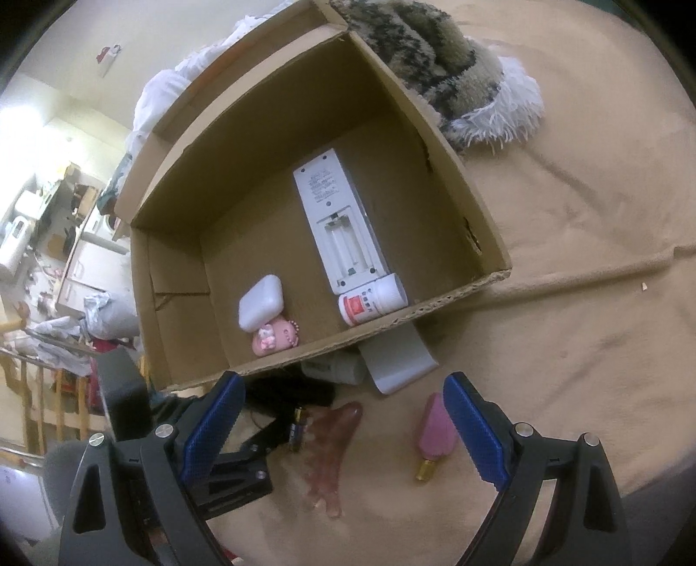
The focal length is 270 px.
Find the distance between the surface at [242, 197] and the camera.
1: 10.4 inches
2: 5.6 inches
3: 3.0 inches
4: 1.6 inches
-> 1
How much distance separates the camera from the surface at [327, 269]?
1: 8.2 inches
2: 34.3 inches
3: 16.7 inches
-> 1
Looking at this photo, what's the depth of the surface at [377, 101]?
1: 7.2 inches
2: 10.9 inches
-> 1
